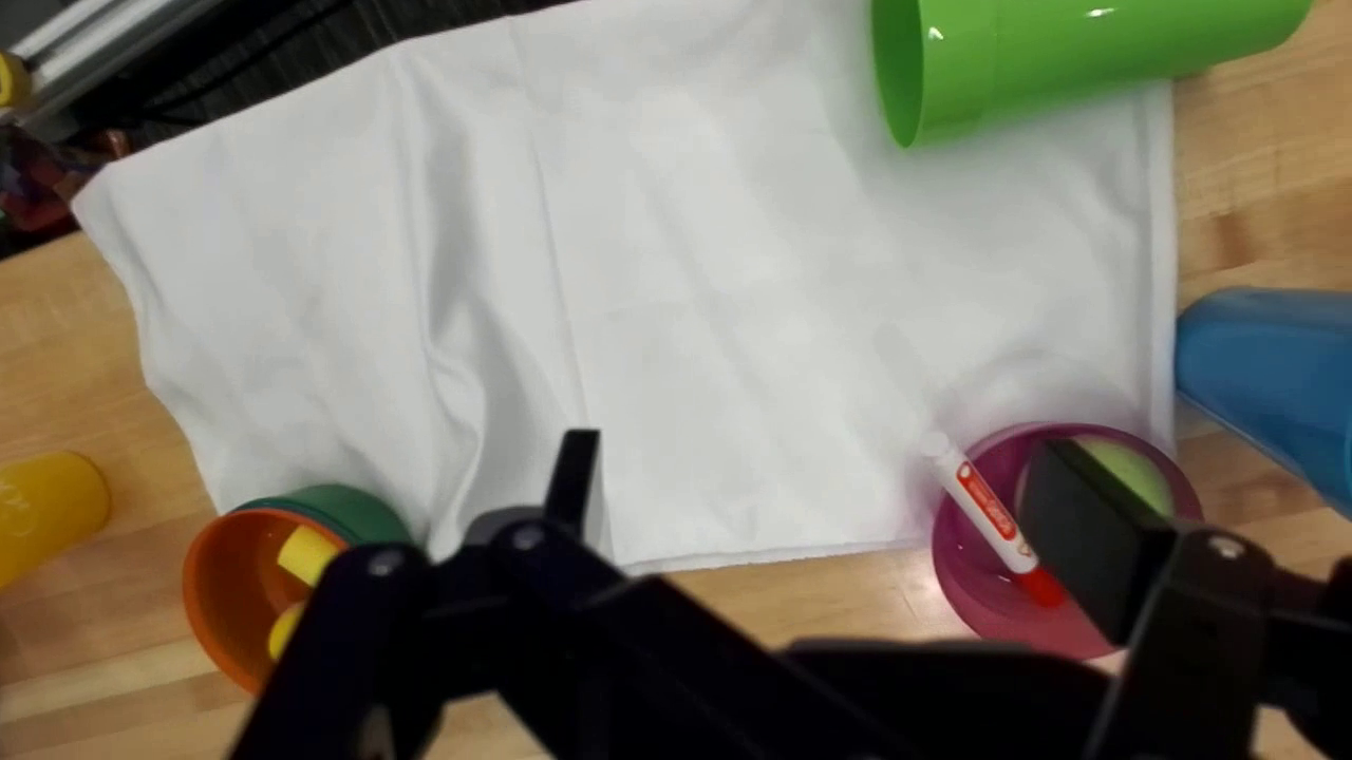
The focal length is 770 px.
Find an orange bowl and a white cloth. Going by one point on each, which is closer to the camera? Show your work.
Orange bowl: pixel (238, 591), depth ≈ 45.4 cm
White cloth: pixel (730, 296), depth ≈ 41.0 cm
Depths: 41.0 < 45.4
Closer to the camera: white cloth
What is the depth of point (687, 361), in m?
0.421
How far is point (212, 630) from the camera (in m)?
0.437
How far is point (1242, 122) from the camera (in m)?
0.358
